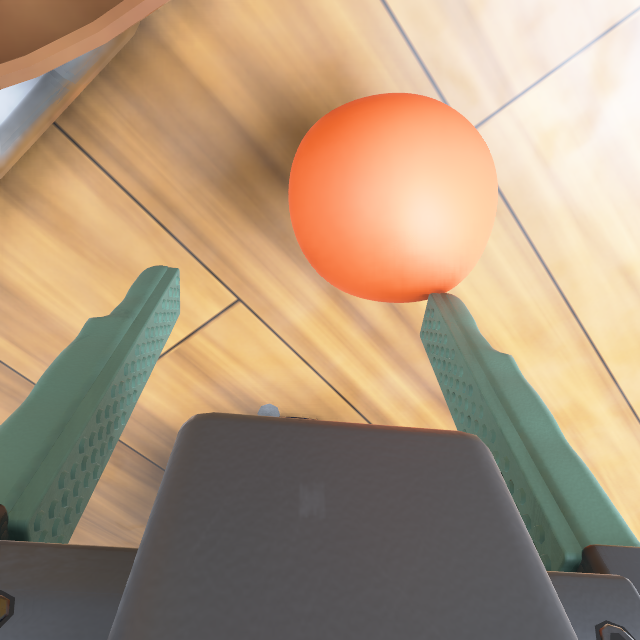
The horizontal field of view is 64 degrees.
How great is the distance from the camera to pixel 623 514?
39.4cm

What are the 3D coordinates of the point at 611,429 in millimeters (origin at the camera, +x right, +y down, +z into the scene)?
(196, 73, 340)

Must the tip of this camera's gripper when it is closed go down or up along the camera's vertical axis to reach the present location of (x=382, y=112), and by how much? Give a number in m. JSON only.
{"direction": "up", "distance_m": 0.055}

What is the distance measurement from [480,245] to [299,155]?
2.56 inches

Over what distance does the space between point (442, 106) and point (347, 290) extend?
0.213 feet

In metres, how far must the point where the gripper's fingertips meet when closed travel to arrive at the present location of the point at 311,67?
0.109

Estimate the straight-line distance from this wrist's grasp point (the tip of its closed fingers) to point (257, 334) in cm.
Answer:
12.7

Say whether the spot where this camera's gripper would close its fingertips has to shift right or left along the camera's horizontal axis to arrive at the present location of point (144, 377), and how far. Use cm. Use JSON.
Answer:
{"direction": "left", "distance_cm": 3.9}

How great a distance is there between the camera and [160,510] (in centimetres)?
3.9

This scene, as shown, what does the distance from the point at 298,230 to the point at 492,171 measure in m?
0.065

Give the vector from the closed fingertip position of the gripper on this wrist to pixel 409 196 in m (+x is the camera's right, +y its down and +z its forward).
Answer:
(0.030, -0.029, -0.027)

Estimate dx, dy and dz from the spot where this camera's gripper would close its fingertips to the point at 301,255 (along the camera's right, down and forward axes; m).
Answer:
(-0.004, -0.028, 0.094)

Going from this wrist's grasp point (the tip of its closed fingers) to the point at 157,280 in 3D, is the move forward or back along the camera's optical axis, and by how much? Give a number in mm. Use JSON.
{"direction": "back", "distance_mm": 19}

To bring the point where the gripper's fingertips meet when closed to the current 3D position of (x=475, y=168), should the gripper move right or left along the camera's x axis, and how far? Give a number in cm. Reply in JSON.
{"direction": "right", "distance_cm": 5.1}

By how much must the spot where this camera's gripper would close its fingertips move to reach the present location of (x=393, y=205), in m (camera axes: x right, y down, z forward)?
(0.026, -0.026, -0.026)

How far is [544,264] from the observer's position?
267 mm

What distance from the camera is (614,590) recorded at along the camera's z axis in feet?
0.204

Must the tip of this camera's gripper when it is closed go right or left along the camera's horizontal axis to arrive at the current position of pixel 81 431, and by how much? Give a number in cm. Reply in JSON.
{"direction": "left", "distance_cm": 3.8}

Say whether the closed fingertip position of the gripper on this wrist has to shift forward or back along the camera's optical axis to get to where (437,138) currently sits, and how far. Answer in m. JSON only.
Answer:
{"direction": "back", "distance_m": 0.024}

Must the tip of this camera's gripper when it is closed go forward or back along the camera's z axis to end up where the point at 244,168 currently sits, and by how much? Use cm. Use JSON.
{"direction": "forward", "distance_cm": 6.8}
